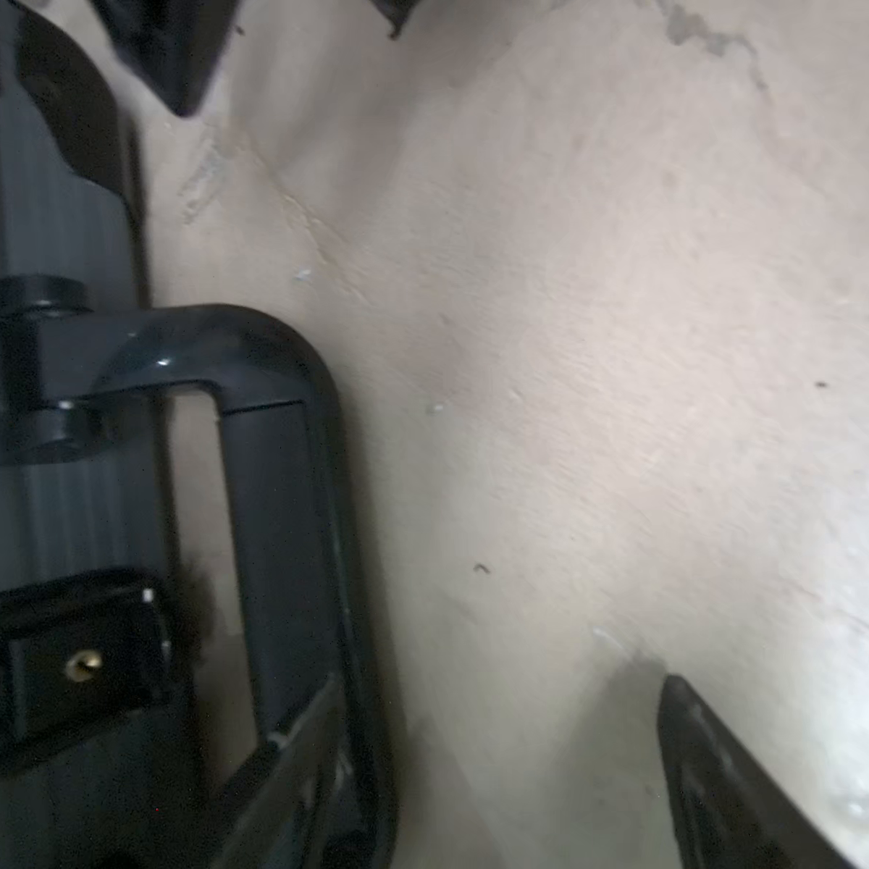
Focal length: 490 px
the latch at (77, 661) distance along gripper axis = 1.1cm
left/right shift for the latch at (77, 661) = 9.3cm left
